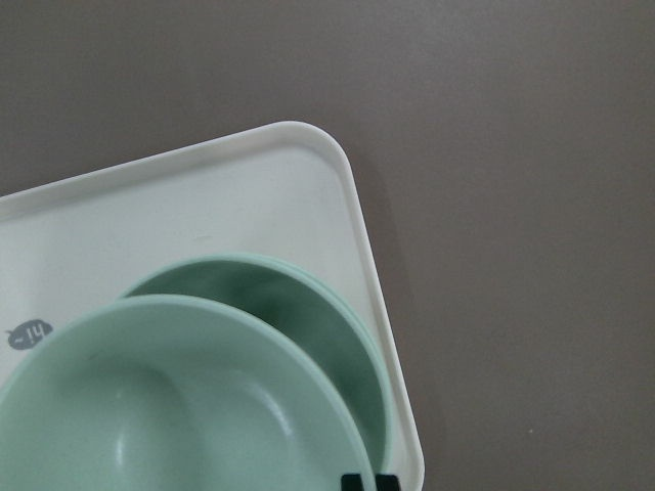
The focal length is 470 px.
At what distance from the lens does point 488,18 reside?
0.865 feet

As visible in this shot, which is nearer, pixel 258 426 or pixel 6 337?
pixel 258 426

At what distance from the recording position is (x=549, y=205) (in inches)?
10.06

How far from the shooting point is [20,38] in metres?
0.287

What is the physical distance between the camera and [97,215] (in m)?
0.274

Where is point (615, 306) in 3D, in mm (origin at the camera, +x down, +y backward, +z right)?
(33, -250, 152)

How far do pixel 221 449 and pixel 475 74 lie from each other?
0.764 feet

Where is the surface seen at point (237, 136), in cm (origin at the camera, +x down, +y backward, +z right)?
(-6.0, -26.5, -5.1)

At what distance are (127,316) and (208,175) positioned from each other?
3.96 inches

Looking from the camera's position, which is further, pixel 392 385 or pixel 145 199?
pixel 145 199

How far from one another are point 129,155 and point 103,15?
3.46 inches

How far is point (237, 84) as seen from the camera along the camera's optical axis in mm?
274

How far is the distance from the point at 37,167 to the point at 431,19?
0.245 metres

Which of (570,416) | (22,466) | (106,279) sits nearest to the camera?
(22,466)

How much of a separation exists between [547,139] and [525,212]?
4.2cm

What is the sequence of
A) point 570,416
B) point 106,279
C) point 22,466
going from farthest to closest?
point 106,279 → point 570,416 → point 22,466

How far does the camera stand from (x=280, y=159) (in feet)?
0.876

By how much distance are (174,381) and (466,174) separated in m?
0.182

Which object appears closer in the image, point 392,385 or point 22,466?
point 22,466

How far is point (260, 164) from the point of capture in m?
0.268

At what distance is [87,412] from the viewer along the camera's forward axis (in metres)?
0.204

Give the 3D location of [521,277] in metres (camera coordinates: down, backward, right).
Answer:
(0.018, -0.255, 0.104)

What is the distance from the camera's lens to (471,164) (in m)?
0.260
